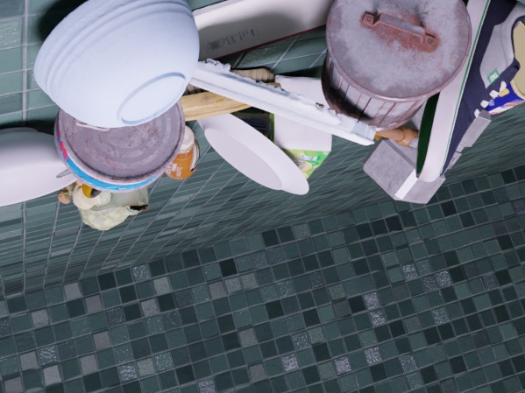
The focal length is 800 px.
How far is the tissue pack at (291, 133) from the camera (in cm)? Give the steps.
Edges: (314, 78), (307, 179)
Real size ~ 14.0 cm
Apparent size = sqrt((314 - 307)**2 + (179 - 78)**2) = 101 px
Distance from the camera = focal length * real size / apparent size = 800 * 14.0 / 101 = 110.9 cm
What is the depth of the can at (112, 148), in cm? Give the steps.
Edges: (55, 141), (183, 135)
Real size ~ 13.3 cm
Apparent size = sqrt((183 - 55)**2 + (141 - 135)**2) = 128 px
Distance from the camera = focal length * real size / apparent size = 800 * 13.3 / 128 = 83.1 cm
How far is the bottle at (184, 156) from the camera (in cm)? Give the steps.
Edges: (191, 128), (169, 178)
Real size ~ 7.9 cm
Apparent size = sqrt((191 - 169)**2 + (178 - 128)**2) = 55 px
Distance from the camera = focal length * real size / apparent size = 800 * 7.9 / 55 = 114.9 cm
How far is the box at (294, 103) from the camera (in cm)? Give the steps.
Edges: (194, 69), (373, 137)
Real size ~ 19.6 cm
Apparent size = sqrt((373 - 194)**2 + (137 - 69)**2) = 191 px
Distance from the camera = focal length * real size / apparent size = 800 * 19.6 / 191 = 82.1 cm
